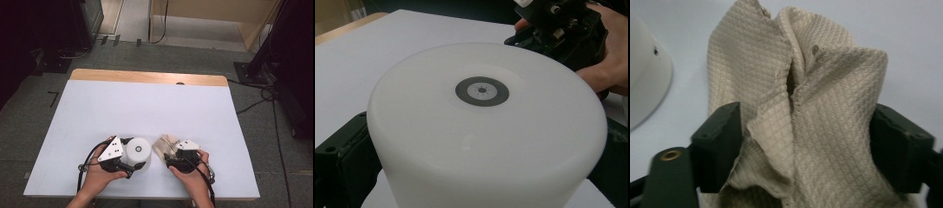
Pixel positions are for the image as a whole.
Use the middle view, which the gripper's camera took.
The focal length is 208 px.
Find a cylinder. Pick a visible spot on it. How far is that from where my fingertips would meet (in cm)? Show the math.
Where the fingertips would meet: pixel (473, 118), depth ≈ 11.2 cm
Cylinder: pixel (482, 143), depth ≈ 5.4 cm
Ahead = object depth - fingertip depth = 5.4 - 11.2 = -5.8 cm
Right of the fingertips ≈ -0.3 cm
Down from the fingertips ≈ 0.6 cm
Total distance = √(ahead² + right² + down²) = √((-5.8)² + (-0.3)² + 0.6²) = 5.8 cm
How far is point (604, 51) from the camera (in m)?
0.18
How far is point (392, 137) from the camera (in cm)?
5.6
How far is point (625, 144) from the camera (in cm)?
6.7
